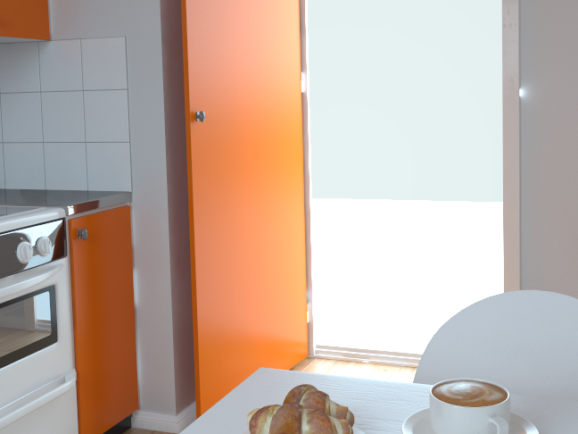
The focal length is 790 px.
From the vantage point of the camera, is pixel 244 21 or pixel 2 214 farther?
pixel 244 21

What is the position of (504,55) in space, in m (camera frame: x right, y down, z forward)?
(0.87, -0.65, 3.14)

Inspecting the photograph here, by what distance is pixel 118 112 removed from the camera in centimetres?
281

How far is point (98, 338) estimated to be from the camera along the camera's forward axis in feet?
8.86

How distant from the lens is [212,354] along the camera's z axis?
114 inches

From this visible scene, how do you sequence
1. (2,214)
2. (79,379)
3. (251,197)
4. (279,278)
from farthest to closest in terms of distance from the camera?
(279,278) → (251,197) → (79,379) → (2,214)

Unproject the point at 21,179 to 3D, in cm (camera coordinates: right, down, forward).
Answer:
(-101, -14, 301)

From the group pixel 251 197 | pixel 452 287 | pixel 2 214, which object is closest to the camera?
pixel 2 214

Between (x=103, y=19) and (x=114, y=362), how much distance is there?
3.94 ft

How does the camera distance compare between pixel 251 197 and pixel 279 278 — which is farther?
pixel 279 278

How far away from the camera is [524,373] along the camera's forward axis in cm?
126

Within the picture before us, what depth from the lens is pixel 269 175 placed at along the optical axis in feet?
10.6

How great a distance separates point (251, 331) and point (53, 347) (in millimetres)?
892

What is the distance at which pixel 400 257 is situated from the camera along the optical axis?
11071mm

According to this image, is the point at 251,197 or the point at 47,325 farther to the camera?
the point at 251,197

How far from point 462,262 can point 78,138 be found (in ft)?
27.6

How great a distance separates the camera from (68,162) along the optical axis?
115 inches

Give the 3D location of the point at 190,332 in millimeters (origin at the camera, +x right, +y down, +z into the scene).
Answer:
(-365, 427, 2989)

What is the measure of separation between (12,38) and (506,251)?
2.08 meters

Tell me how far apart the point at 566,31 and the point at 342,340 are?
482 centimetres

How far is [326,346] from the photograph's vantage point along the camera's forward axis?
3648 millimetres

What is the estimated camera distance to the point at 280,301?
11.1ft

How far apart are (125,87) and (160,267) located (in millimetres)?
648
